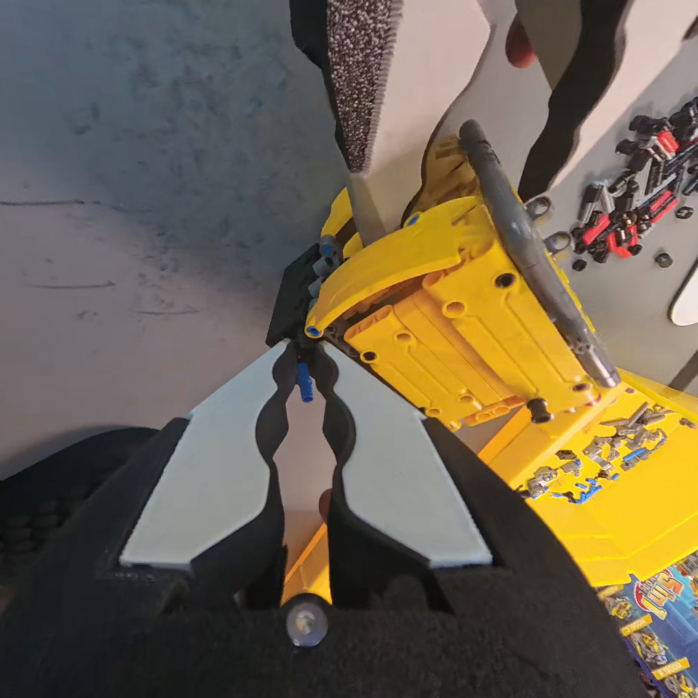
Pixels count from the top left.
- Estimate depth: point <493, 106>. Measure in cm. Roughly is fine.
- approximately 20 cm
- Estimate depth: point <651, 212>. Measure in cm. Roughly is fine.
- approximately 26 cm
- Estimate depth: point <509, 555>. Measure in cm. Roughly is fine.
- approximately 6 cm
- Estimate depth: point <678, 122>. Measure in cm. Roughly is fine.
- approximately 23 cm
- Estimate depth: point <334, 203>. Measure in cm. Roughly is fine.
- approximately 18 cm
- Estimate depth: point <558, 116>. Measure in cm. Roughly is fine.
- approximately 14 cm
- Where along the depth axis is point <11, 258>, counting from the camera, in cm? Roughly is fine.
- approximately 15 cm
